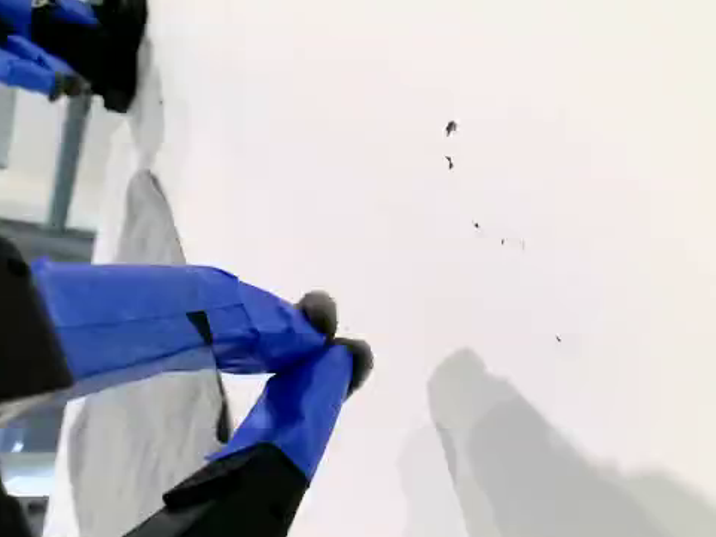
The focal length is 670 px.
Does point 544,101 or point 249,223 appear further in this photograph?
point 249,223

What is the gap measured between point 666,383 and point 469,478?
0.049 m

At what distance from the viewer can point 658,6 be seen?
11.0cm

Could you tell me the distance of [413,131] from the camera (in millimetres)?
172

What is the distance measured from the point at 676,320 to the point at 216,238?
0.781ft

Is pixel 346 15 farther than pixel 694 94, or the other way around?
pixel 346 15

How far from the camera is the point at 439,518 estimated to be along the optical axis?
0.140m

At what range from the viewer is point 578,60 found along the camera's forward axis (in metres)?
0.124

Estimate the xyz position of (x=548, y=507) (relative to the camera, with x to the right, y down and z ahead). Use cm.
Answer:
(3.3, 4.2, 11.5)

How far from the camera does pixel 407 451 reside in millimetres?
154

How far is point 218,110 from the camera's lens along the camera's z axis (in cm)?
33.4

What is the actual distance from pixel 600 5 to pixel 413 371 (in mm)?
86

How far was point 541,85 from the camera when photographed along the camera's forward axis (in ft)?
0.433

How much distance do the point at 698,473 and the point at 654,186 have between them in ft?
0.145

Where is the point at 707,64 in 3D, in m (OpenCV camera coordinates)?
(0.053, -0.031, 0.100)

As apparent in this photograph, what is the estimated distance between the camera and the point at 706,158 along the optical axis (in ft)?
0.322

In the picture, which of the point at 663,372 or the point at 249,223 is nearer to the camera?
the point at 663,372
